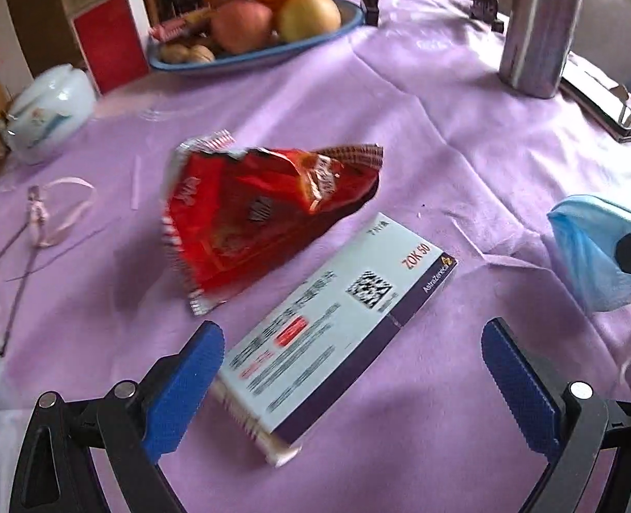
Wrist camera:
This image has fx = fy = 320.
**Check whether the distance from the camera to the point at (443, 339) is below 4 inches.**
no

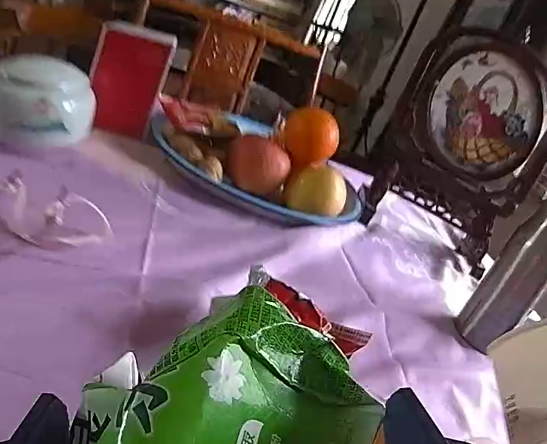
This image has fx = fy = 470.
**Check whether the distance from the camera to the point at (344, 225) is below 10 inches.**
no

